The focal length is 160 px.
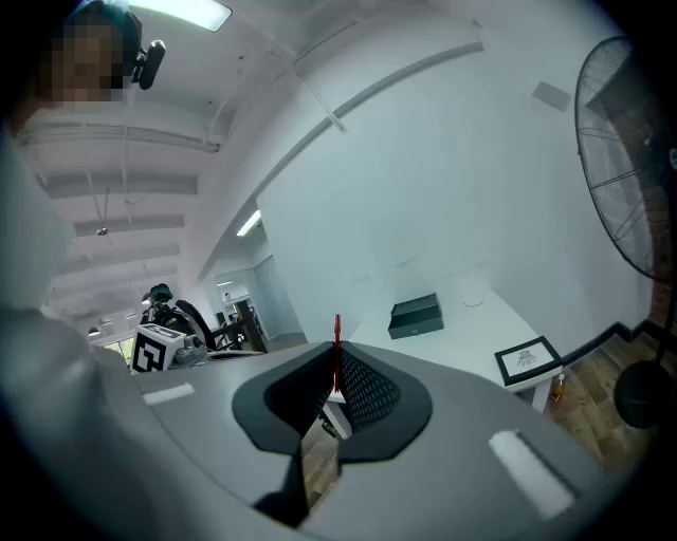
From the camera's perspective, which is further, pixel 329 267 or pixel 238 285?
pixel 238 285

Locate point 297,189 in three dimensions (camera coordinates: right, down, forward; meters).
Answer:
(-0.311, -0.581, 1.121)

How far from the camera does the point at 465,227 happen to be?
0.644 meters

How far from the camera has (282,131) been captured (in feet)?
3.417

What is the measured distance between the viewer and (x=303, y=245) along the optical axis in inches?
46.13

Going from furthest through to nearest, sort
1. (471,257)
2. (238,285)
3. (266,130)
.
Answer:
(238,285) > (266,130) > (471,257)

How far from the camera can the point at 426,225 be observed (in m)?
0.741

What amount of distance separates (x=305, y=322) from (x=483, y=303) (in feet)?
4.029

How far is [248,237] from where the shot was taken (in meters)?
3.936

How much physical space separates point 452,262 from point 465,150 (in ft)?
1.905

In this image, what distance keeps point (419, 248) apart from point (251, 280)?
184.42 inches

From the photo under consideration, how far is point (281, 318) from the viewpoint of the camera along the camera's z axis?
13.776 ft

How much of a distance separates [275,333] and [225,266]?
2.444m

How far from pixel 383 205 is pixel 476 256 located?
0.550 m

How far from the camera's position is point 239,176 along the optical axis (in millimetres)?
1418

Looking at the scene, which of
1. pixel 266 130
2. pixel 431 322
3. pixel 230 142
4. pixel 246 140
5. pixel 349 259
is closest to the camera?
pixel 431 322

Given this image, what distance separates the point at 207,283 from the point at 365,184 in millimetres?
4690

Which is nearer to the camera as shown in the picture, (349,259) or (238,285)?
(349,259)

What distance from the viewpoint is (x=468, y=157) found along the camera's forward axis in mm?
569

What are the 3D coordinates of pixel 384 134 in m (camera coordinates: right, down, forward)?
(0.263, -0.760, 0.749)

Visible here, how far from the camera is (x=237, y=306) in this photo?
1967 millimetres

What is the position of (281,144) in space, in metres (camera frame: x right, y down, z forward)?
(-0.460, -0.986, 1.064)

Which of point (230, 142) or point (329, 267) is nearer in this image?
point (329, 267)
